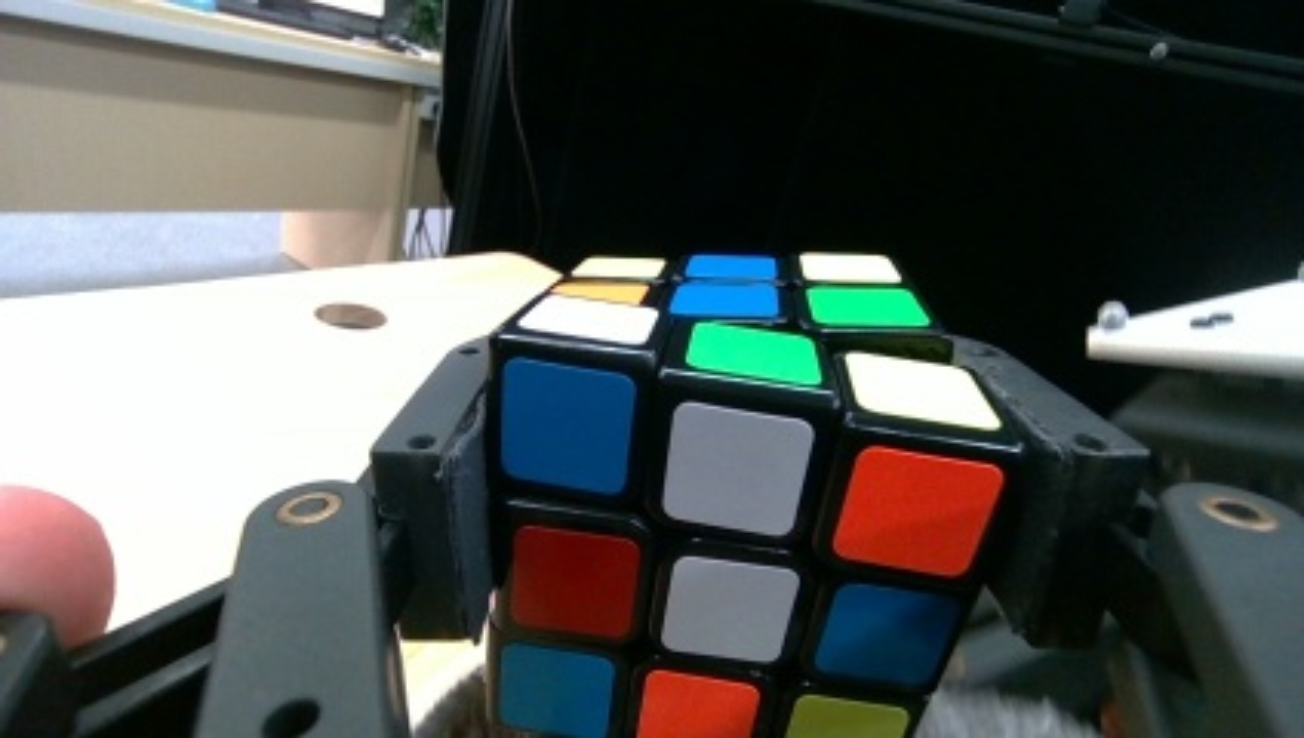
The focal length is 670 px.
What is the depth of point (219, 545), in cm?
26.4
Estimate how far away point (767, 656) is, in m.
0.088
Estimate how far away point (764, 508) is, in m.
0.081
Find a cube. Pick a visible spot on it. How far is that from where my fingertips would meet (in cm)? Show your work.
Where the fingertips would meet: pixel (710, 380), depth ≈ 11.2 cm
Cube: pixel (739, 493), depth ≈ 8.1 cm
Forward = object depth - fingertip depth = 8.1 - 11.2 = -3.1 cm
Right of the fingertips ≈ 0.1 cm
Down from the fingertips ≈ 1.3 cm
Straight-line distance = √(forward² + right² + down²) = √((-3.1)² + 0.1² + 1.3²) = 3.4 cm
